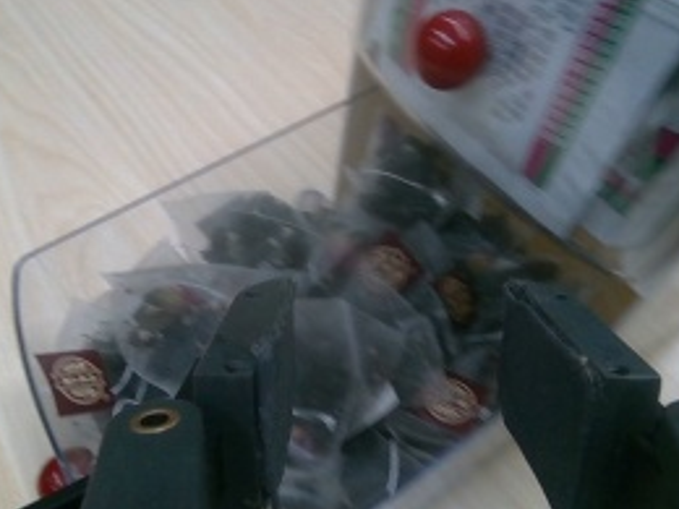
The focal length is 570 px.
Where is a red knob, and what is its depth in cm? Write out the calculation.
Pixel: (453, 32)
Edge pixels: (416, 49), (484, 49)
Apparent size = 484 − 416 = 68 px
Real size ≈ 1.5 cm
Depth = focal length × real size ÷ apparent size = 570 × 1.5 ÷ 68 = 12.6 cm
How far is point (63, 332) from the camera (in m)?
0.169
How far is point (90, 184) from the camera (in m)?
0.277
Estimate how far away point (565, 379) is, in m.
0.078
